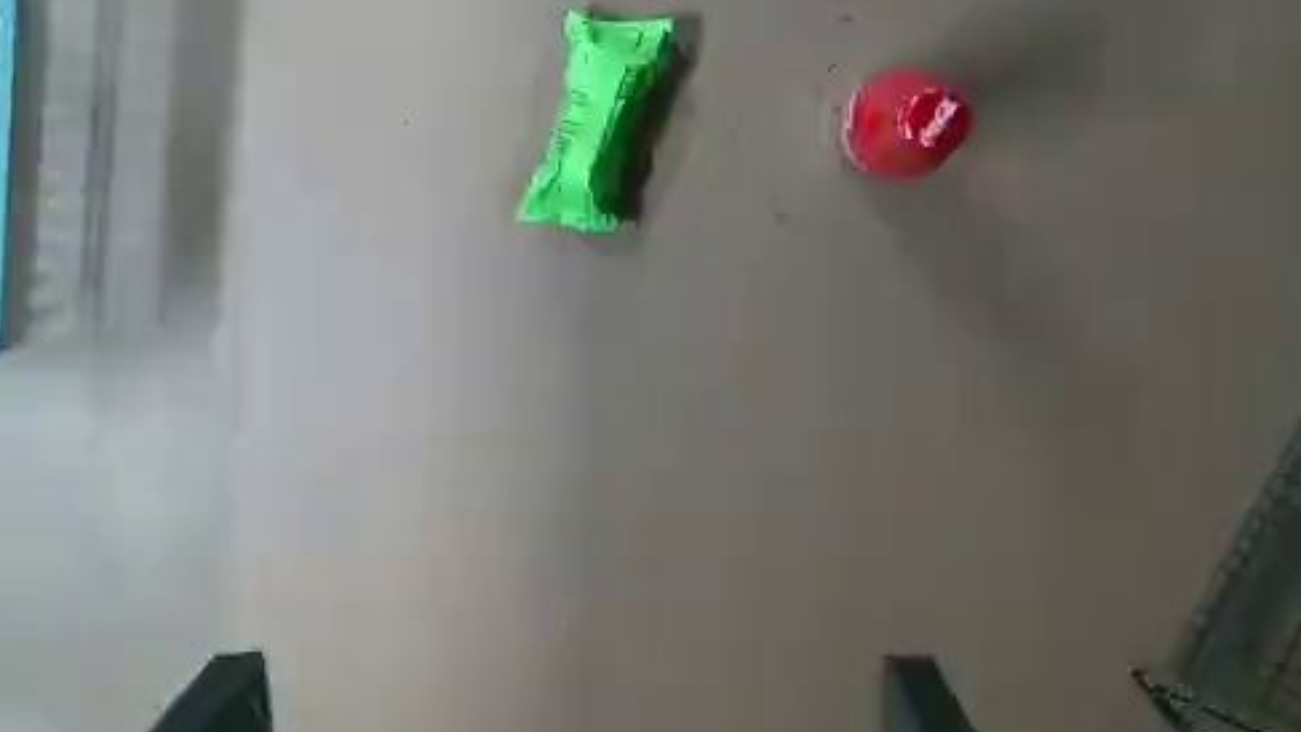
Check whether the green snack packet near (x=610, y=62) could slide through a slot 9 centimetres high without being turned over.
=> yep
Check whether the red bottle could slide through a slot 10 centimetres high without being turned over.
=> nope
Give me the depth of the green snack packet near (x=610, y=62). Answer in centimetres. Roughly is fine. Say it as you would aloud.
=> fifty-five centimetres
